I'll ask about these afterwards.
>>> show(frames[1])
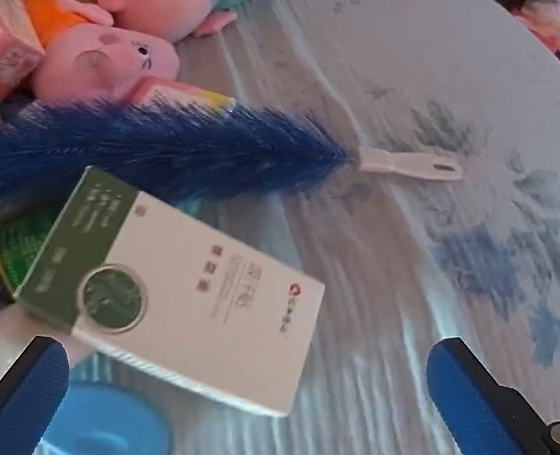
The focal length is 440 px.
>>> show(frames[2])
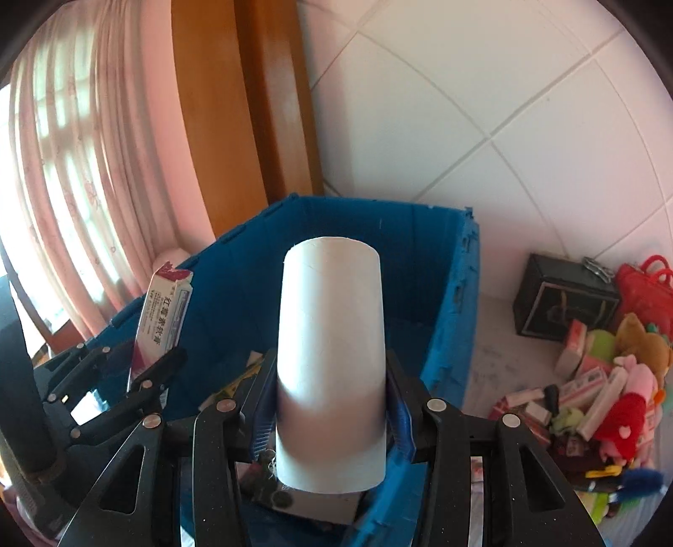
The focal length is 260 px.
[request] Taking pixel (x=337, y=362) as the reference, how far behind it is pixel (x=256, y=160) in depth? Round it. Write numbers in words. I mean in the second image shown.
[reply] forty-seven centimetres
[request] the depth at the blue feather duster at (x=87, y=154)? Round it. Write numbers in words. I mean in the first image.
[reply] twenty-one centimetres
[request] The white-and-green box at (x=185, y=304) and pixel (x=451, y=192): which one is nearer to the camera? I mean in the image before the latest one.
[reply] the white-and-green box at (x=185, y=304)
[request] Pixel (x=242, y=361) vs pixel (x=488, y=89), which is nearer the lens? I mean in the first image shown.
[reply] pixel (x=242, y=361)
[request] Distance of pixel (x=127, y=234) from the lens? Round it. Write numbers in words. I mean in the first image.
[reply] nineteen centimetres
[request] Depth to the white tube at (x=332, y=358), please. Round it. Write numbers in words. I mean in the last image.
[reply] nine centimetres
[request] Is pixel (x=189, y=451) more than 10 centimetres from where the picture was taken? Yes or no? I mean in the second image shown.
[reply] no
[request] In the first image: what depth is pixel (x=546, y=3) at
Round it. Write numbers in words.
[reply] sixty-eight centimetres
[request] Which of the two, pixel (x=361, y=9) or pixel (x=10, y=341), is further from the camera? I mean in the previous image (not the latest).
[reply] pixel (x=361, y=9)
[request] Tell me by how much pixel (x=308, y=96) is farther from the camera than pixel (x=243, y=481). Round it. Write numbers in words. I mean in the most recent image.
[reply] twenty-three centimetres
